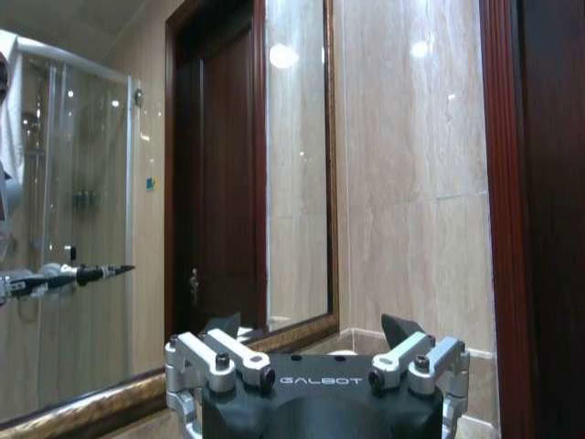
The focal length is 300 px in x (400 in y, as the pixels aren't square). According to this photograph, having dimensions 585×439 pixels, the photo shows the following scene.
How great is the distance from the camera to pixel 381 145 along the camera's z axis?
880mm

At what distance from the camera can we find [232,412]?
0.357ft

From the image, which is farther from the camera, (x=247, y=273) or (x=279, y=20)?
(x=247, y=273)

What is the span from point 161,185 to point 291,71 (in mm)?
932

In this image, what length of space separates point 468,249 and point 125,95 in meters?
1.97

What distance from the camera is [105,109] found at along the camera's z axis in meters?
1.82

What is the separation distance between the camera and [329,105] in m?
0.84

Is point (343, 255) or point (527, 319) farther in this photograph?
point (343, 255)

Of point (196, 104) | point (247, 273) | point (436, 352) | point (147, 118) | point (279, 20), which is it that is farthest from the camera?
point (147, 118)

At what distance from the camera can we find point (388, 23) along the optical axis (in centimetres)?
88.8

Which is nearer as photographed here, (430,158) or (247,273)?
(430,158)

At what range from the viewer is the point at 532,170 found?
2.369 ft

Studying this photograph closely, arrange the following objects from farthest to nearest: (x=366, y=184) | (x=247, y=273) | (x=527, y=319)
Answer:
1. (x=247, y=273)
2. (x=366, y=184)
3. (x=527, y=319)

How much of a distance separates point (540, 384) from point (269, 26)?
47.38 inches

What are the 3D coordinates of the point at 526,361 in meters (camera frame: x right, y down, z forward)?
(0.495, 0.224, 0.632)

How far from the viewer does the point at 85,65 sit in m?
1.70

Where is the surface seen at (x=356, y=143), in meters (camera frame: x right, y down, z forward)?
(0.186, -0.188, 0.931)

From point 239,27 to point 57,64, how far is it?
1052mm

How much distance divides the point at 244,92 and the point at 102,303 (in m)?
1.26

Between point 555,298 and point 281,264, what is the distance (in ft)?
2.54

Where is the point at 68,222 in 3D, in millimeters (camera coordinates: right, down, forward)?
(-1109, 0, 1426)

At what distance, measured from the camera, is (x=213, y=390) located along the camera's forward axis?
117 mm

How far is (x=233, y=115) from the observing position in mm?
1393
